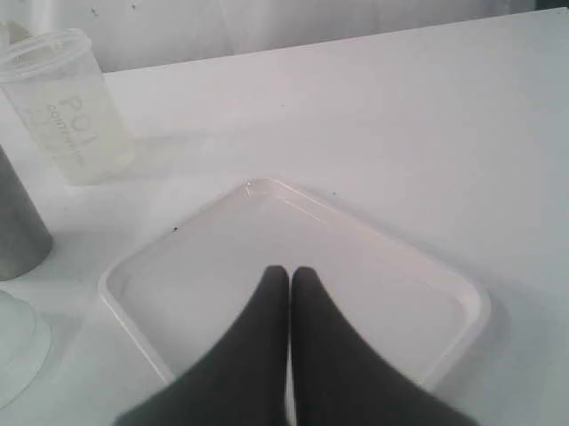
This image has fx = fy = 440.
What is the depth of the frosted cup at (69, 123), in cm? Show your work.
True size ≈ 16.6 cm
Endpoints: (34, 36), (93, 182)
Apparent size = √((93 - 34)² + (182 - 36)²) = 157 px
Distance from the camera = focal length · true size / apparent size = 440 · 16.6 / 157 = 46.5 cm
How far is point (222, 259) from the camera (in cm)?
35.5
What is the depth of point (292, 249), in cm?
35.0
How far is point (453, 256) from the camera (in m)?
0.32
